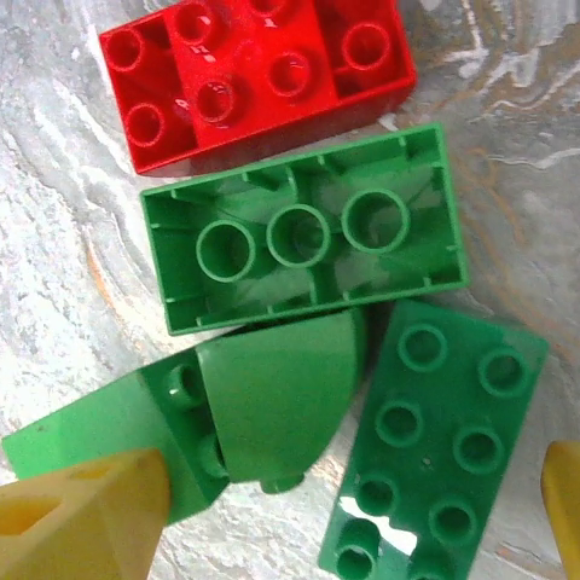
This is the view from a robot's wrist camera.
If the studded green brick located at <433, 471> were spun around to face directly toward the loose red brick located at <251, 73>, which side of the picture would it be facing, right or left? left
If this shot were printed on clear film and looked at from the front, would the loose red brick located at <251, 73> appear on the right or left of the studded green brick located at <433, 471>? left
